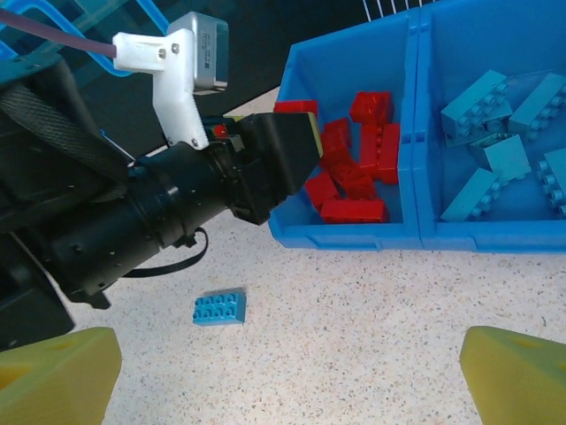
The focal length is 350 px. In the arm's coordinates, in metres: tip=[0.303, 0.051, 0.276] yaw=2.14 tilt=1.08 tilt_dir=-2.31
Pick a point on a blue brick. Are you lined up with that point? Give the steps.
Blue brick: at (225, 309)
Where the gripper would land if it went straight down: (426, 404)
Gap right in the image: about -0.202 m
Gap up in the image: about 0.105 m
Image right, in the arm's axes = (cos(yaw), sin(yaw)) = (cos(2.14), sin(2.14)) = (-0.539, 0.842)
Image up, in the arm's axes = (-sin(yaw), cos(yaw)) = (-0.842, -0.539)
Move = gap right * image right + gap up * image up = -0.202 * (-0.539, 0.842) + 0.105 * (-0.842, -0.539) = (0.020, -0.227) m
New position = tip + move = (0.303, 0.051) + (0.020, -0.227) = (0.323, -0.176) m
Distance to move = sqrt(0.020^2 + (-0.227)^2) = 0.228 m
Lined up (within 0.02 m)? 0.228 >= 0.02, so no
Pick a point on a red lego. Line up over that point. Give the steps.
Red lego: at (337, 212)
Where the gripper would land if it went straight down: (426, 404)
Gap right in the image: about -0.043 m
Gap up in the image: about 0.172 m
Image right, in the arm's axes = (cos(yaw), sin(yaw)) = (cos(2.14), sin(2.14)) = (-0.539, 0.842)
Image up, in the arm's axes = (-sin(yaw), cos(yaw)) = (-0.842, -0.539)
Move = gap right * image right + gap up * image up = -0.043 * (-0.539, 0.842) + 0.172 * (-0.842, -0.539) = (-0.122, -0.129) m
New position = tip + move = (0.303, 0.051) + (-0.122, -0.129) = (0.181, -0.078) m
Distance to move = sqrt((-0.122)^2 + (-0.129)^2) = 0.178 m
Already lined up (within 0.02 m)? 0.178 >= 0.02, so no
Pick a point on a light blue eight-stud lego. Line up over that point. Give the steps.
Light blue eight-stud lego: at (464, 114)
Where the gripper would land if it went straight down: (426, 404)
Gap right in the image: about 0.095 m
Gap up in the image: about 0.240 m
Image right, in the arm's axes = (cos(yaw), sin(yaw)) = (cos(2.14), sin(2.14)) = (-0.539, 0.842)
Image up, in the arm's axes = (-sin(yaw), cos(yaw)) = (-0.842, -0.539)
Move = gap right * image right + gap up * image up = 0.095 * (-0.539, 0.842) + 0.240 * (-0.842, -0.539) = (-0.253, -0.049) m
New position = tip + move = (0.303, 0.051) + (-0.253, -0.049) = (0.050, 0.002) m
Distance to move = sqrt((-0.253)^2 + (-0.049)^2) = 0.258 m
Already lined up (within 0.02 m)? 0.258 >= 0.02, so no
